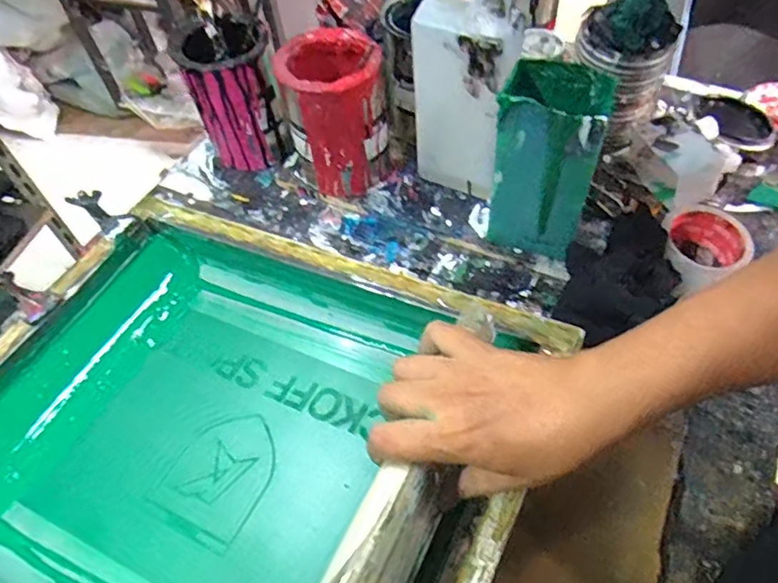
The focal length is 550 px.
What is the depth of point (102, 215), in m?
0.573
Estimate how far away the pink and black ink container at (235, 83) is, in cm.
66.8
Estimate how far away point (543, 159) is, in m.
0.504
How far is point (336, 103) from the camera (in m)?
0.577
